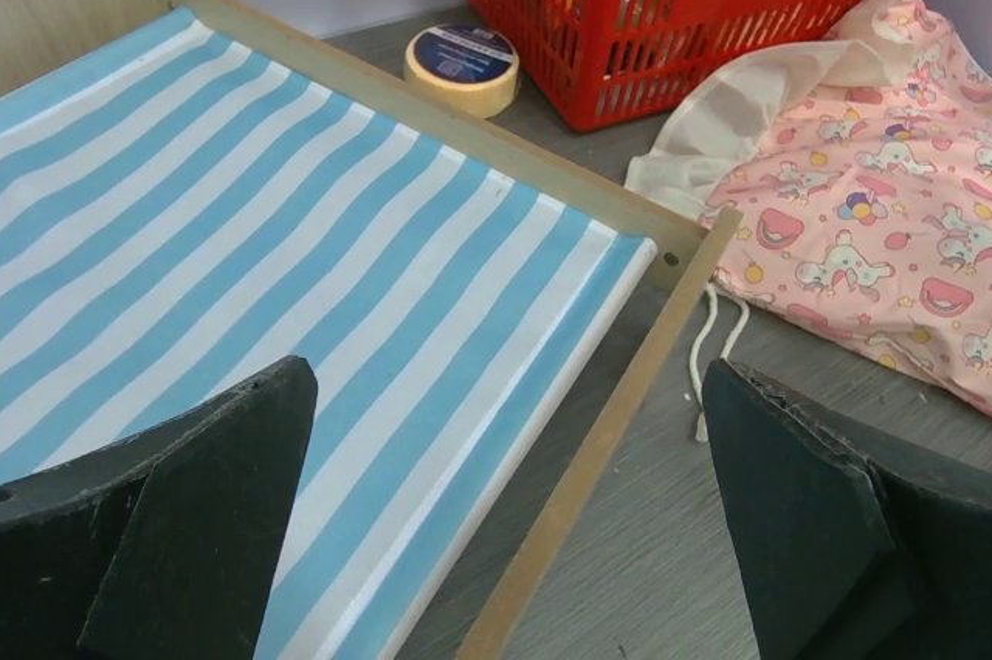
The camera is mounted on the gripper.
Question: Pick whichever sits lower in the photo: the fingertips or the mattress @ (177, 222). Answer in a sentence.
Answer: In the photo, the fingertips appear lower than the mattress @ (177, 222).

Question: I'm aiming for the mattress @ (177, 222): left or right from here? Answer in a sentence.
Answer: From the hand's current position, the mattress is to the left.

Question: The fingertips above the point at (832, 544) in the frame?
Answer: Yes.

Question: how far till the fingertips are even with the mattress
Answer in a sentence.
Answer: Along where the gripper points, the separation between its tips and the mattress is 0.220 m.

